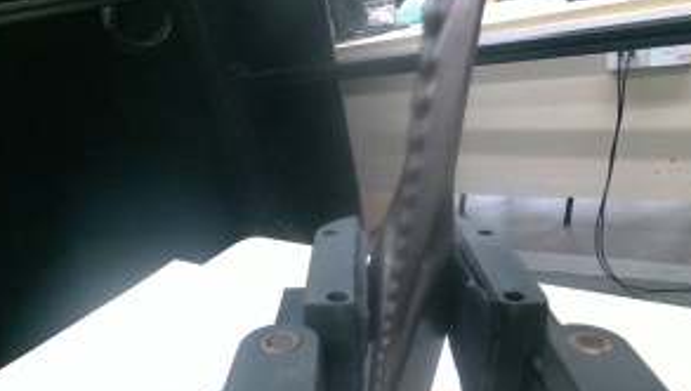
At what distance from the camera does the spot at pixel 595,74 appear? [m]
Answer: 1.22
At what distance from the camera does the spot at pixel 359,97 appear? [m]
Answer: 1.64
At what distance from the camera does the spot at pixel 354,38 appear? [m]
Answer: 1.70
At what distance from the camera does the spot at pixel 248,187 appear? [m]
Answer: 1.52
At what distance from the camera does the spot at pixel 163,286 appear? [m]
Answer: 0.53
At what distance from the camera does the spot at pixel 649,17 appear? [m]
Answer: 0.84
Estimate depth: the spot at pixel 265,368. [m]
Answer: 0.06
